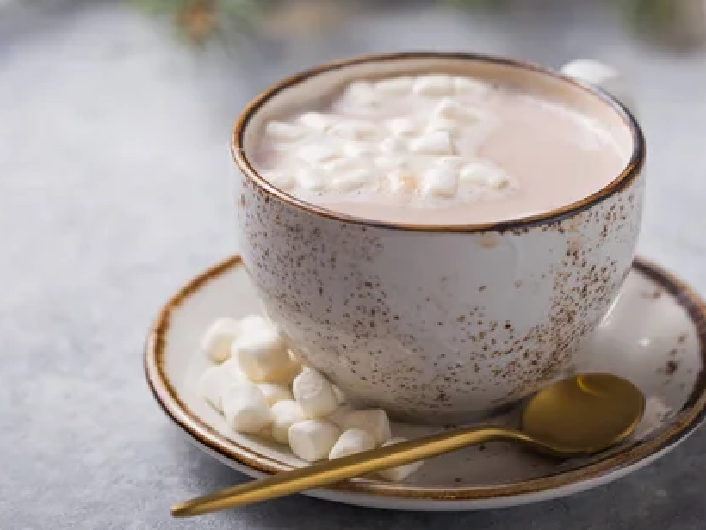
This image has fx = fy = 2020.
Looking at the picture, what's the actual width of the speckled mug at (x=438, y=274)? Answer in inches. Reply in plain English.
About 3.9 inches across.
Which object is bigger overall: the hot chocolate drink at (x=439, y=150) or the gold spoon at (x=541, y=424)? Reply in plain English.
Going with the gold spoon.
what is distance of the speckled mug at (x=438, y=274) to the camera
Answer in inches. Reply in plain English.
Around 19.9 inches.
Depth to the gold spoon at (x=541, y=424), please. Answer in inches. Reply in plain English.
About 21.2 inches from the camera.
